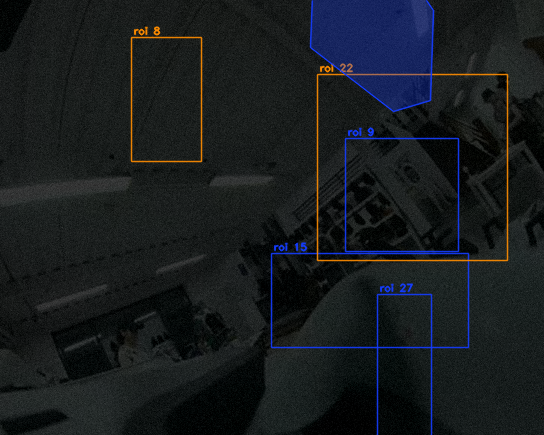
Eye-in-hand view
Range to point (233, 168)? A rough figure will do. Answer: I'd estimate 12 ft.
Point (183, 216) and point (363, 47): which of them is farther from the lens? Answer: That's point (183, 216).
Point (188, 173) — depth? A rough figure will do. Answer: The camera is 9 ft from point (188, 173).
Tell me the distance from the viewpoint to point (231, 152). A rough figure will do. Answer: Point (231, 152) sits about 10 ft away.
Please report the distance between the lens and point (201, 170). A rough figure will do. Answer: Roughly 10 ft.
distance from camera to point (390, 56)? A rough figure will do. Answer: About 10 ft from the camera.
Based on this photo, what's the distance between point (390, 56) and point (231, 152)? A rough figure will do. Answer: ~10 ft
